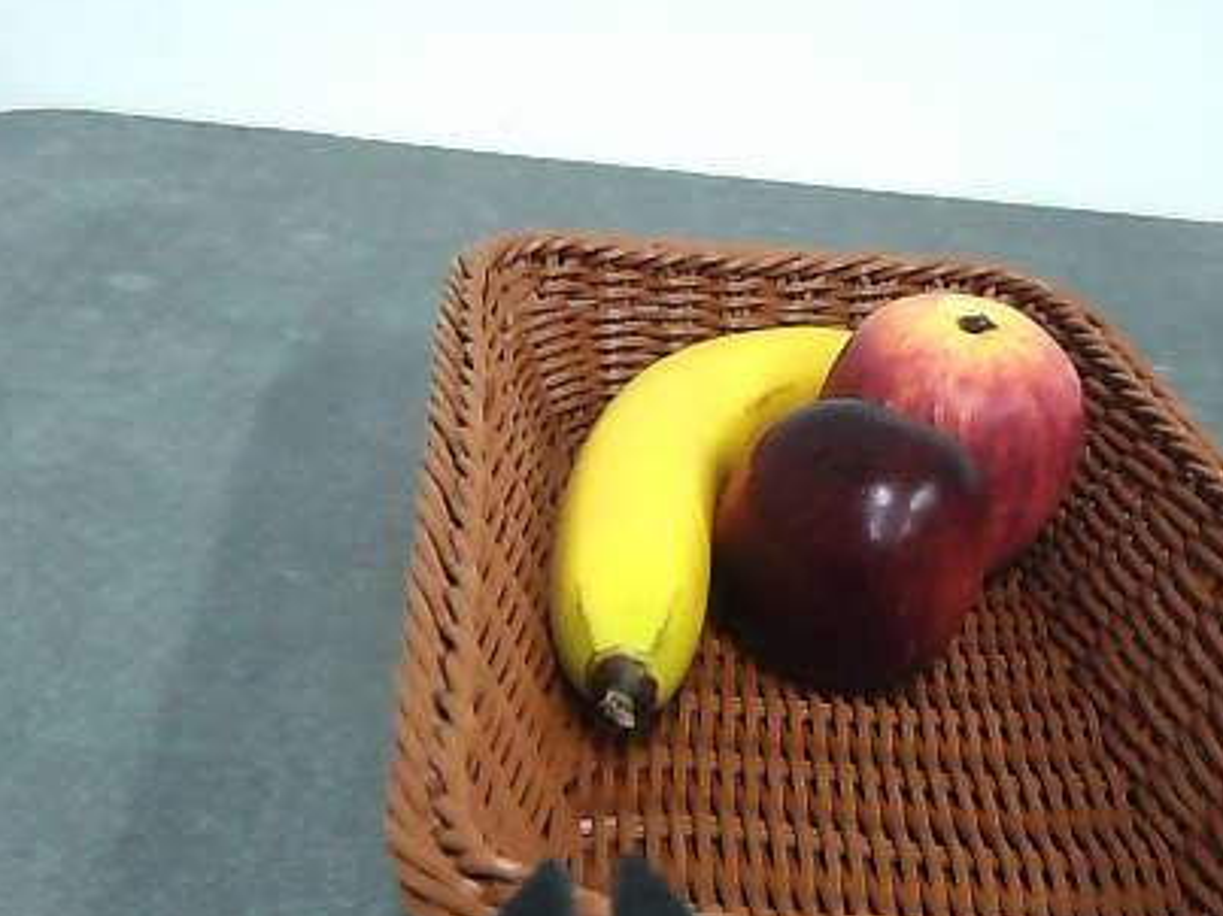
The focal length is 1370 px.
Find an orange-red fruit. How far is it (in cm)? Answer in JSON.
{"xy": [966, 389], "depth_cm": 33.8}
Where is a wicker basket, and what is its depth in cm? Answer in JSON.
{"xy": [511, 596], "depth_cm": 29.3}
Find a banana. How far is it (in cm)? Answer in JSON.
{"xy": [660, 492], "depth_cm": 32.1}
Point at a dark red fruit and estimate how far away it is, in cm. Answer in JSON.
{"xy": [851, 538], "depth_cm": 30.0}
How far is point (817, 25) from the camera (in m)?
0.682
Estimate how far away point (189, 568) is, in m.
0.366
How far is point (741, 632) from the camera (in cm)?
32.8
